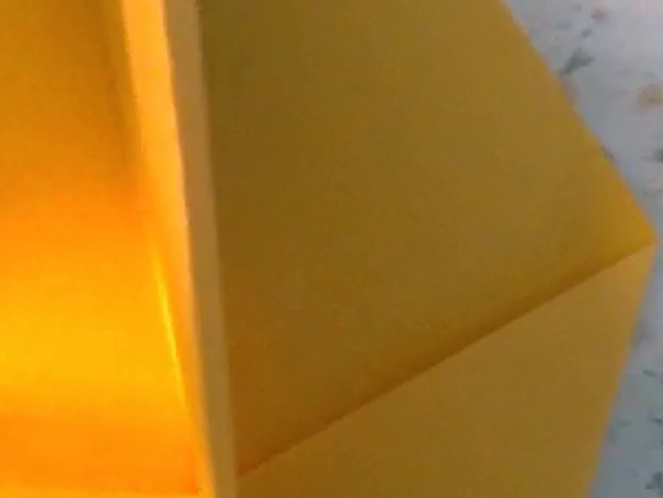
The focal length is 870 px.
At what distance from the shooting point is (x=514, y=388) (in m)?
0.090

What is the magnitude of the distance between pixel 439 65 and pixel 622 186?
0.022 meters

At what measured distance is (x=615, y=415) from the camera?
0.304 feet

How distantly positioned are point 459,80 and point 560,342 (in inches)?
1.12

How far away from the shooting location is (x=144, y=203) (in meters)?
0.089

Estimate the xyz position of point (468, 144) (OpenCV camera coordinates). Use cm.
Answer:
(1.3, -1.0, 9.0)

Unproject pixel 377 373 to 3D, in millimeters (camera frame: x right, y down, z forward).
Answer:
(5, 13, 90)

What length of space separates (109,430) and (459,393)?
3.8 cm

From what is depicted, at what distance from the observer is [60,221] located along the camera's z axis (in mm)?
90

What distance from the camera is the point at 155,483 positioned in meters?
0.092

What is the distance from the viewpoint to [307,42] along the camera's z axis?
89mm

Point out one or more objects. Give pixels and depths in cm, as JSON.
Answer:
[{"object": "paper", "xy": [382, 192], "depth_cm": 9.0}]

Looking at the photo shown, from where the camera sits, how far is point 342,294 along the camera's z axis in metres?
0.090

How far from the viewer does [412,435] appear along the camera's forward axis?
9.0cm
